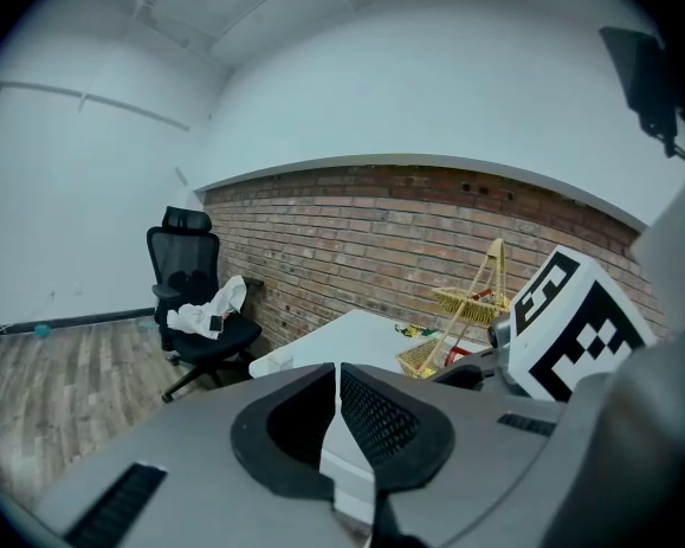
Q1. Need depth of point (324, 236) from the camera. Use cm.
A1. Estimated at 90.0 cm.

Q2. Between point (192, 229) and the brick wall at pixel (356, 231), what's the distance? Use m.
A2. Close to 1.065 m.

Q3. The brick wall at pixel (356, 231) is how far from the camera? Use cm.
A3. Maybe 82.5 cm.

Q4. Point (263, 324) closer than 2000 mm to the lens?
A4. Yes

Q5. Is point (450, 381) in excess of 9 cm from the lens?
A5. Yes

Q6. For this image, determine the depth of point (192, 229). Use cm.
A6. It's about 95.0 cm away.

